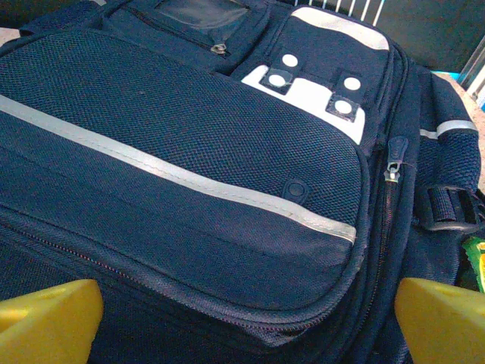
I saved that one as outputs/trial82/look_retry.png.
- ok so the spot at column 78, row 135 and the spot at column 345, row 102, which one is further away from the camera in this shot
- the spot at column 345, row 102
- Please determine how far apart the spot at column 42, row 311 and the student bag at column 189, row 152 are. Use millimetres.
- 104 mm
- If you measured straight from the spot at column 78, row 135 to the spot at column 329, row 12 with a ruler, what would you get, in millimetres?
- 292 mm
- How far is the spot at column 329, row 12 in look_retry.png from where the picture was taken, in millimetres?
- 318 mm
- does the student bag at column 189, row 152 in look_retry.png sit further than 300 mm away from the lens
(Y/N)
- N
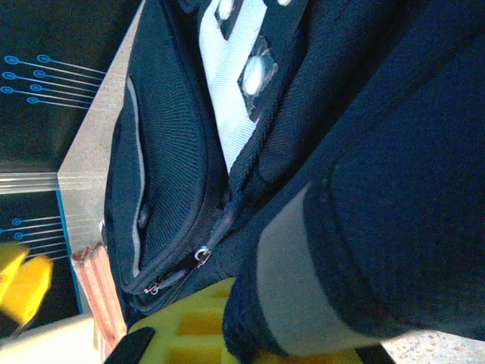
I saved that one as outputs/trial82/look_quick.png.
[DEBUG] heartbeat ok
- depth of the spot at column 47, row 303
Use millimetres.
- 700 mm
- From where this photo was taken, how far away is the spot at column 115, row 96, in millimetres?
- 487 mm
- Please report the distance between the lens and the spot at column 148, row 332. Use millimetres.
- 61 mm
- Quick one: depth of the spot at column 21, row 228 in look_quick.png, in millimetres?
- 730 mm
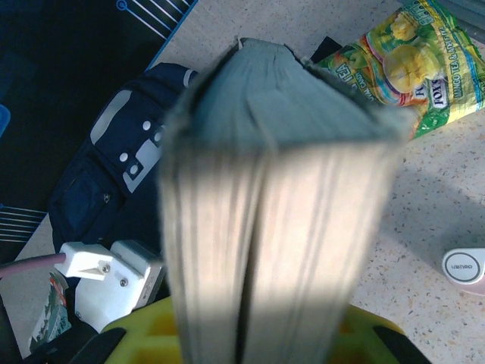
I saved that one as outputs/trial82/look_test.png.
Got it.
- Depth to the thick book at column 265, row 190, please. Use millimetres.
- 49 mm
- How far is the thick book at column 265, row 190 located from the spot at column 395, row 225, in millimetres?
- 262 mm
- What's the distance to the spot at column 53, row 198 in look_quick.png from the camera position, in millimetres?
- 802 mm
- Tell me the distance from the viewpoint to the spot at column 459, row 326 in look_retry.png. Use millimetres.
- 67 mm
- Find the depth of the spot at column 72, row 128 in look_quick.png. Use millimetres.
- 653 mm
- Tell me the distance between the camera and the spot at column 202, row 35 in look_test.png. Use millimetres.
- 489 mm
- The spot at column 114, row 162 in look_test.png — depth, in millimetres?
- 452 mm
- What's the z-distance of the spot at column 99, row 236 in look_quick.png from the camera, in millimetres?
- 562 mm
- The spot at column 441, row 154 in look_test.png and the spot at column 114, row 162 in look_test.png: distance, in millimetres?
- 419 mm
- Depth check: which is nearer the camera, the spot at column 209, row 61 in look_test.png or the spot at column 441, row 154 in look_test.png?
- the spot at column 441, row 154 in look_test.png
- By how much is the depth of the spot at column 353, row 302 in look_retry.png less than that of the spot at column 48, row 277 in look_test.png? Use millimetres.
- 464 mm
